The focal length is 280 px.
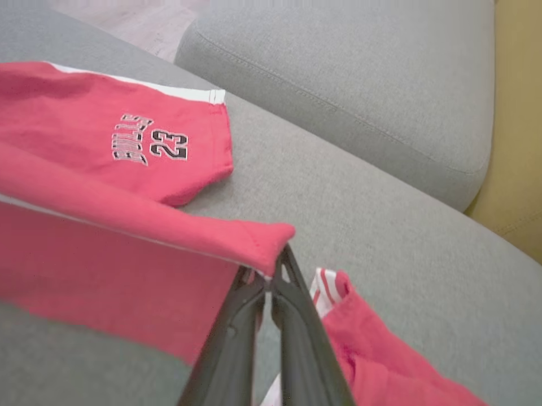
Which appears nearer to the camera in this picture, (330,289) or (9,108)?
(330,289)

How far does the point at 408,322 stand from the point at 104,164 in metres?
0.276

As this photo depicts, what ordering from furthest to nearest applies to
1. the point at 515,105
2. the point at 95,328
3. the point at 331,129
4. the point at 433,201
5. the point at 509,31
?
the point at 509,31, the point at 515,105, the point at 331,129, the point at 433,201, the point at 95,328

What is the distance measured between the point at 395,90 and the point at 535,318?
34.4 cm

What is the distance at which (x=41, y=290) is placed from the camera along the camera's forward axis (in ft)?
0.532

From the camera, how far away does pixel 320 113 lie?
1.412ft

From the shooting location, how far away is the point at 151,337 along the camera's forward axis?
166 mm

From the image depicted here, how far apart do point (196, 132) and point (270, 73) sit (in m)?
0.222

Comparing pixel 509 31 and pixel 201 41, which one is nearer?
pixel 201 41

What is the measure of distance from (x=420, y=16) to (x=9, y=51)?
67.9 cm

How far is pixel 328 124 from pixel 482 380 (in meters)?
0.353

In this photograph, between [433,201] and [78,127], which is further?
[433,201]

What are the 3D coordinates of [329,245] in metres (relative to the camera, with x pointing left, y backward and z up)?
(-0.050, -0.239, -0.037)

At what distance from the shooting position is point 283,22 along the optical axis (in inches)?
18.30

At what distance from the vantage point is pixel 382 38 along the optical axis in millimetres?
492

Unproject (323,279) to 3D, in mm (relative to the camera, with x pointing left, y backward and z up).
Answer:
(-38, -195, -55)

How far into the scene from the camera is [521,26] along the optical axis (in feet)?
2.271

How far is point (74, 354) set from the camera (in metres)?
0.155

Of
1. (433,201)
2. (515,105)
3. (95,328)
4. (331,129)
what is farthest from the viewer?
(515,105)

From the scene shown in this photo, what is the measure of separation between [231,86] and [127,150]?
0.266 meters

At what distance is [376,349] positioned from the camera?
0.172 m

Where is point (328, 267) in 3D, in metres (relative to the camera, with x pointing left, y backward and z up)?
(-0.048, -0.226, -0.053)

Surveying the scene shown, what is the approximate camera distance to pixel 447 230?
301 mm
